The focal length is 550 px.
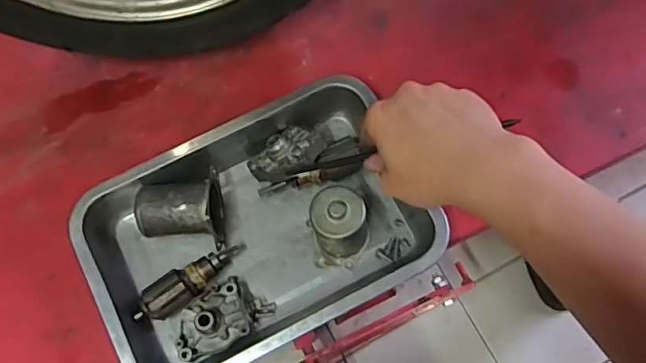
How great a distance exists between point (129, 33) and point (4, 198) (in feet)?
0.69

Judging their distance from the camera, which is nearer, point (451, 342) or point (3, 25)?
point (3, 25)

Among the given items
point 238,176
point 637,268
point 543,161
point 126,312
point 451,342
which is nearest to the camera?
point 637,268

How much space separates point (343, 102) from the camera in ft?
1.79

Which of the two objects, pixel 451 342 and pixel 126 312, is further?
pixel 451 342

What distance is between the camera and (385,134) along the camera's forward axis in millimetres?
382

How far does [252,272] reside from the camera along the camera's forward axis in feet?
1.74

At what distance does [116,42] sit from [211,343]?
30.5 cm

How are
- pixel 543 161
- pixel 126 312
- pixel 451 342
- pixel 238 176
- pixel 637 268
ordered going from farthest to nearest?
pixel 451 342 → pixel 238 176 → pixel 126 312 → pixel 543 161 → pixel 637 268

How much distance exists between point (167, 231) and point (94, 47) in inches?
7.71

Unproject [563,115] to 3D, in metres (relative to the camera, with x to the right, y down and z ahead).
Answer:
(0.249, -0.068, 0.568)

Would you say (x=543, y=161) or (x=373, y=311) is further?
(x=373, y=311)

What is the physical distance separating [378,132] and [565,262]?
0.15m

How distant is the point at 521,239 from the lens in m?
0.32

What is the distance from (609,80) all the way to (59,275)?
1.952 ft

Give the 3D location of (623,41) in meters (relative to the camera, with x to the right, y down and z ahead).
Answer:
(0.319, -0.147, 0.588)

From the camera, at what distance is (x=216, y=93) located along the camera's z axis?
591mm

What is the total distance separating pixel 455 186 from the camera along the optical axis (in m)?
0.34

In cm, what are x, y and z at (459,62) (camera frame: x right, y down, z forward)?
(14.7, -12.7, 59.6)

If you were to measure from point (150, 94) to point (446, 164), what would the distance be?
0.37 metres

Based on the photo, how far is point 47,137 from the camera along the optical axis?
585mm

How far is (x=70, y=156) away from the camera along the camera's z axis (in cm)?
57.8

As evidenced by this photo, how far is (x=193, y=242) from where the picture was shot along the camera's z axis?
0.53 m
